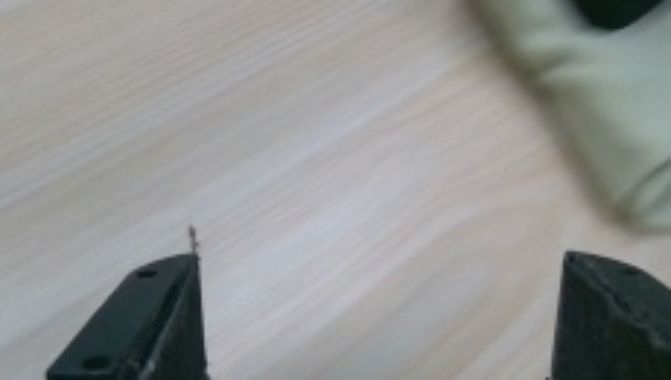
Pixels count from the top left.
**Question:** I need to know: is the cloth @ 649,89 nearer the camera than pixel 389,331 is? Answer yes or no.
**Answer:** No

**Question:** Estimate, in the real 3D scene, the distance from the cloth @ 649,89 to pixel 459,95. Use cm.
**Answer:** ~5.1 centimetres

**Question:** Pixel 173,331 and pixel 68,153: distance (cm)?
**Answer:** ~8.4 centimetres

**Question:** What distance is pixel 459,95 from the camera at (cm)?
**Answer:** ~17.8 centimetres

